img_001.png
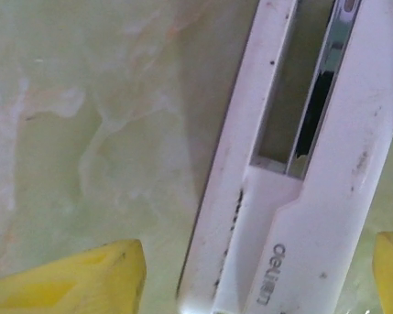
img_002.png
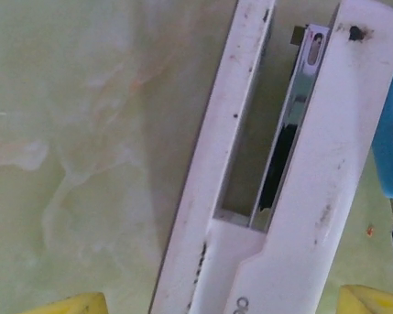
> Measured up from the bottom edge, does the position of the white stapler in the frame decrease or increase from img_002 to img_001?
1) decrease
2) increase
2)
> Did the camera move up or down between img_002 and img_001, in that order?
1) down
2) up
1)
